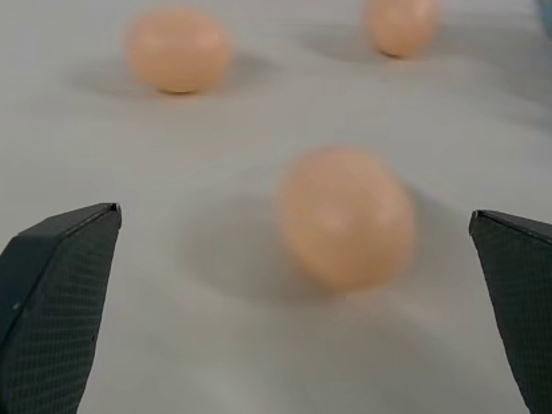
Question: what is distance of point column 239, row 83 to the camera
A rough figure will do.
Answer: About 0.25 m.

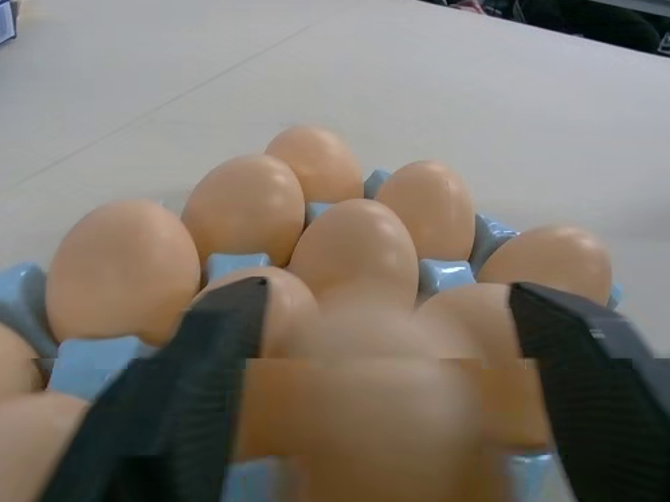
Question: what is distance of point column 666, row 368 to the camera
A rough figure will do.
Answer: About 0.07 m.

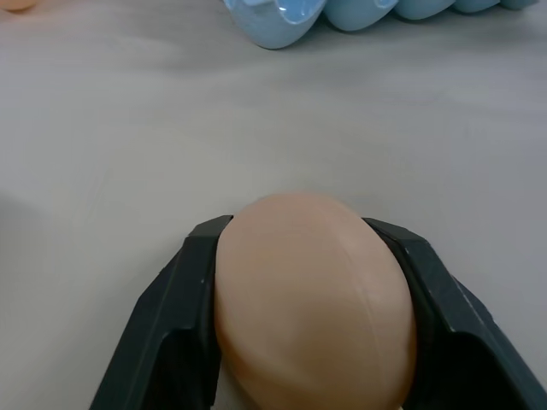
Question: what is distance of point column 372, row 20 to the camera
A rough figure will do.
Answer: About 0.17 m.

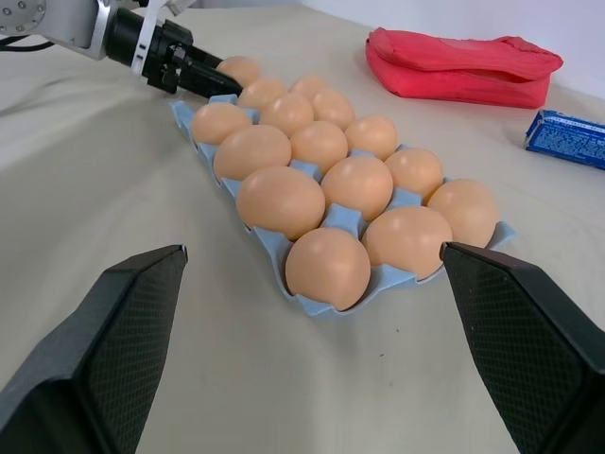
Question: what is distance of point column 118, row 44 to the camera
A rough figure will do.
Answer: About 0.33 m.

